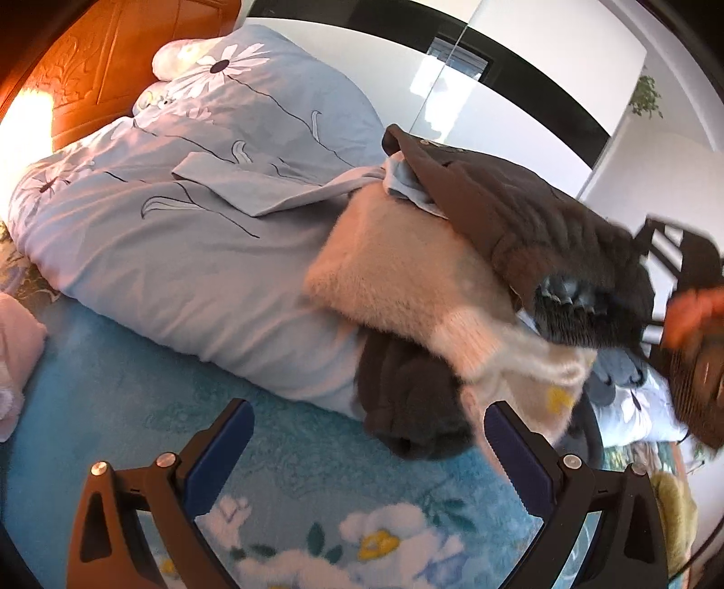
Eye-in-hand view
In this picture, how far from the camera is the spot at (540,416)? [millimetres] I'd say 159 mm.
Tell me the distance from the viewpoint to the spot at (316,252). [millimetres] About 256 mm from the camera.
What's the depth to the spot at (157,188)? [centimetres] 20.5 cm or so.
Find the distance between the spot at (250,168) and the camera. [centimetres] I'd say 34.4 cm.
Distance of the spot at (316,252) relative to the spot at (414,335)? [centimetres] Looks like 13.7 cm.
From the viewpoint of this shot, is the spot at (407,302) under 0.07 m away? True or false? false
